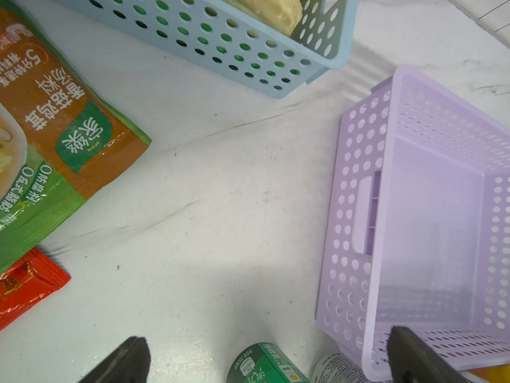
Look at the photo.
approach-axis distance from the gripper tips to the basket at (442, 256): 229mm
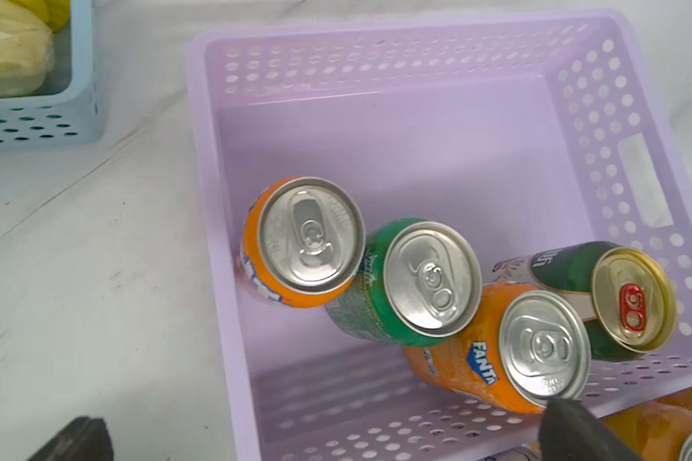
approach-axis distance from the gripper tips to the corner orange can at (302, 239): 114mm
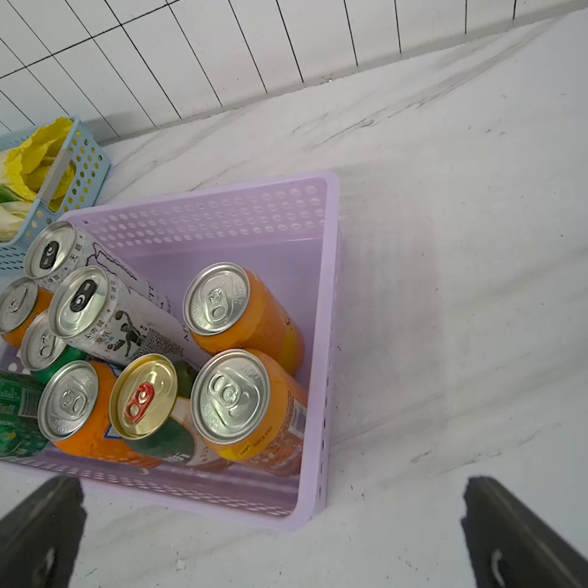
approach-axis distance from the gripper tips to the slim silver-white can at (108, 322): 174mm
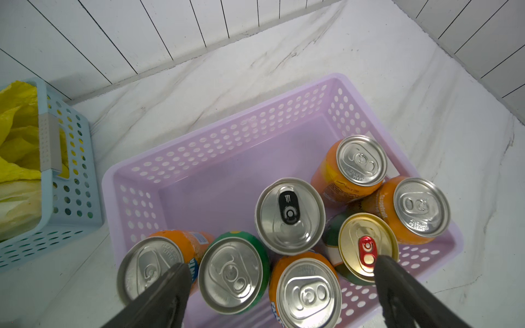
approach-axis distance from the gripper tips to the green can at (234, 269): 38mm
